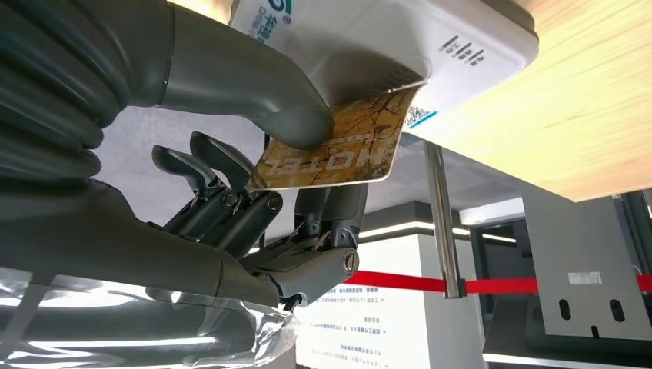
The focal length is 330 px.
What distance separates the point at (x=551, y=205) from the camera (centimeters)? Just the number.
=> 93.3
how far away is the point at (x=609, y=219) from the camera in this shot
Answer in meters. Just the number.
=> 0.841
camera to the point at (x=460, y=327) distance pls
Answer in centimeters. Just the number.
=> 291.4
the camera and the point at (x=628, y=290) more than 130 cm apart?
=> Nope.
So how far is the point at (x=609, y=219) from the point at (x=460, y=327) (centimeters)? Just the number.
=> 241.7
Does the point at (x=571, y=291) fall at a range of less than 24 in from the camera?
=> Nope.
